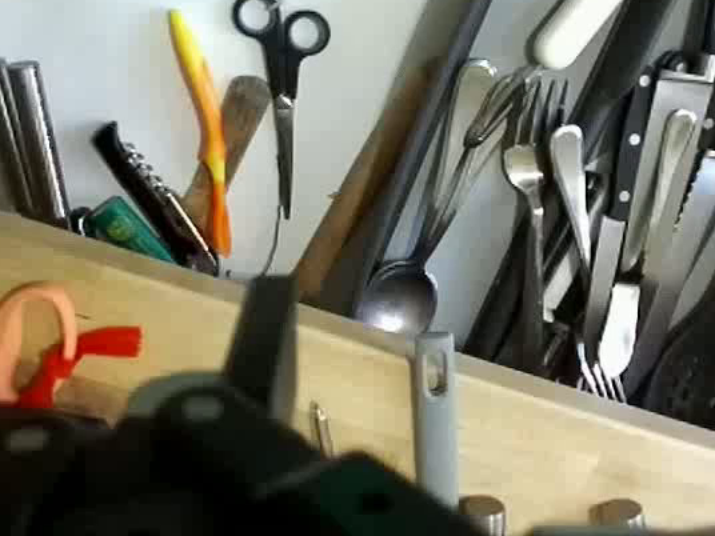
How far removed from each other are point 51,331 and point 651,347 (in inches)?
16.79

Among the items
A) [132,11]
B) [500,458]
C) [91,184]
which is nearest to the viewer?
[500,458]

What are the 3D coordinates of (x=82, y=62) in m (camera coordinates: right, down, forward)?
(-0.174, -0.131, 0.615)

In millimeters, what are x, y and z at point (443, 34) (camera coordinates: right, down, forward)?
(56, -152, 626)

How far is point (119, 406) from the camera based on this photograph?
500mm

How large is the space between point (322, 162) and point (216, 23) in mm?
115

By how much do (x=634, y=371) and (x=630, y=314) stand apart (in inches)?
2.11

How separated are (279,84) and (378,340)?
20.7cm

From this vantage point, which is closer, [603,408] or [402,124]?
[603,408]

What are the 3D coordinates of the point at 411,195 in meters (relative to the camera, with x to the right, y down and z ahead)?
(0.036, -0.049, 0.654)

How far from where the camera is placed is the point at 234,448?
0.357 feet

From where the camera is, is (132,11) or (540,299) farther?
(540,299)

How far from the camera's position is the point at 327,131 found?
25.55 inches

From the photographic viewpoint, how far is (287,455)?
0.105 meters

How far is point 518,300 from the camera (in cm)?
69.4

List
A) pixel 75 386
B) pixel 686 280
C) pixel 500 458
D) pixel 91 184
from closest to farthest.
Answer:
pixel 75 386 < pixel 500 458 < pixel 91 184 < pixel 686 280

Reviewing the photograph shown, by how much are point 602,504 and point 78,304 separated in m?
0.306

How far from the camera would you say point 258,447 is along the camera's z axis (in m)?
0.109

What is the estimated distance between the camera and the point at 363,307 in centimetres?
66.2

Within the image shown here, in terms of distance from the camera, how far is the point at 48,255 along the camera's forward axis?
1.526 ft

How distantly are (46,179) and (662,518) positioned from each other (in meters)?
0.423

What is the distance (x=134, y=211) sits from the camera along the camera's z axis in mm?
650

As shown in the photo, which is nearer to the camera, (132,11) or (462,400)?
(462,400)
